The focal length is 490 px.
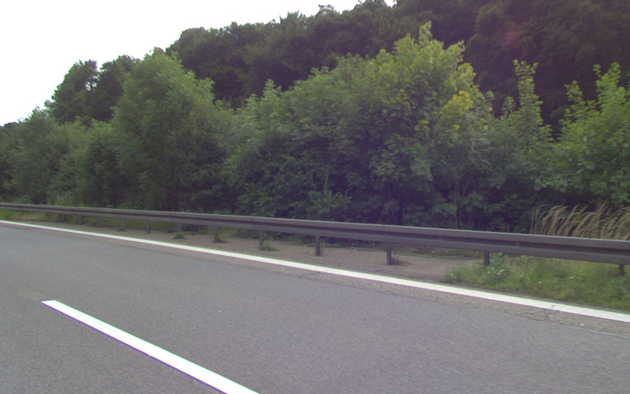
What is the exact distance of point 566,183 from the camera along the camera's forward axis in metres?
11.2

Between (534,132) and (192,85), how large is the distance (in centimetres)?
1256

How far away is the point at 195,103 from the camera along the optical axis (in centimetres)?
1903

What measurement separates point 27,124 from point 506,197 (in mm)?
32913

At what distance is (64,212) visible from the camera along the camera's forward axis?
69.7ft

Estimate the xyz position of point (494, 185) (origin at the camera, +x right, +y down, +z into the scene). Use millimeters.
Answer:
(5059, -304, 13216)

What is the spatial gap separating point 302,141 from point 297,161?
78 cm

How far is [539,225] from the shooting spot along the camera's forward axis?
12.3m

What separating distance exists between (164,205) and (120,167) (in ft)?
10.5

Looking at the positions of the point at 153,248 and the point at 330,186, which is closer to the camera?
the point at 153,248

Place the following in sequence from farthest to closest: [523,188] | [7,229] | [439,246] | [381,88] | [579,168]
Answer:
[7,229] → [381,88] → [523,188] → [579,168] → [439,246]

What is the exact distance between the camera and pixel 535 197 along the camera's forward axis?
41.3ft

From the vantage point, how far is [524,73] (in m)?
13.0

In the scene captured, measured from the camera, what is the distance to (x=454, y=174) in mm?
12460

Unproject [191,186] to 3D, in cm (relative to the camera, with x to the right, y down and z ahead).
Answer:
(-426, -39, 1755)

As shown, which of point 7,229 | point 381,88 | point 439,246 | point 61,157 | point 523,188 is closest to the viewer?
point 439,246

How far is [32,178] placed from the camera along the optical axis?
2899 cm

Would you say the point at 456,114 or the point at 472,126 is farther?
the point at 456,114

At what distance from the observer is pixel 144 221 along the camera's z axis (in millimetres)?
15819

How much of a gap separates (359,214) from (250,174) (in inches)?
152

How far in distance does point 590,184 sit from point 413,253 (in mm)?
4807

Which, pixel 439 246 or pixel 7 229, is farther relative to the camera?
pixel 7 229

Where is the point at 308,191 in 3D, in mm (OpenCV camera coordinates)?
(-173, -186, 15103)
